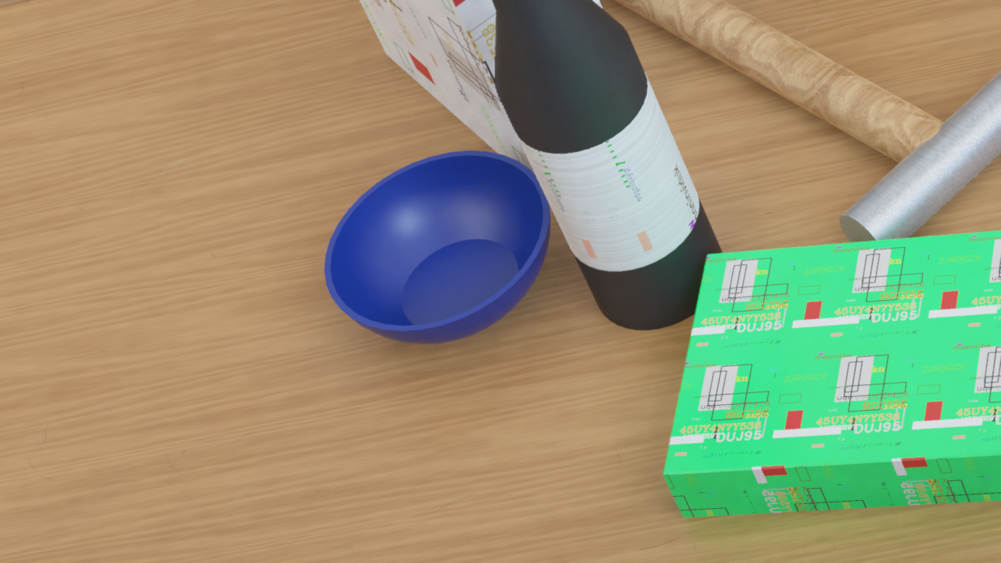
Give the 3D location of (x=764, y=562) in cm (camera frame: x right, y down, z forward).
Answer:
(10.8, 11.5, 150.9)

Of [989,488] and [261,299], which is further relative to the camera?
[261,299]

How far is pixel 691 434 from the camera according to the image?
60.11 inches

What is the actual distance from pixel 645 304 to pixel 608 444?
6.7 cm

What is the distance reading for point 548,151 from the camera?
1.541m

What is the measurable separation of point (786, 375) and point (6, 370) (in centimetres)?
40.6

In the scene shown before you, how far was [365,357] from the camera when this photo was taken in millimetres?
1664

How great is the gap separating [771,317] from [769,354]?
2.0 centimetres

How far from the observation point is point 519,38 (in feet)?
4.948

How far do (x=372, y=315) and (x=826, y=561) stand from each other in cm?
26.6

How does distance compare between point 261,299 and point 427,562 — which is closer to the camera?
point 427,562

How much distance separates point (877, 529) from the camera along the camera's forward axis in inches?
59.10

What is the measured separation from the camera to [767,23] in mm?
1722

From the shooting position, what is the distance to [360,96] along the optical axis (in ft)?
5.851

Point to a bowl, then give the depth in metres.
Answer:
[440, 247], 1.689 metres

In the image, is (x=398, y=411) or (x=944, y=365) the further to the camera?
(x=398, y=411)

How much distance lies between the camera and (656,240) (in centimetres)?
157.9

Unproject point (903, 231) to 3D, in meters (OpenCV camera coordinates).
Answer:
(0.173, -0.021, 1.587)
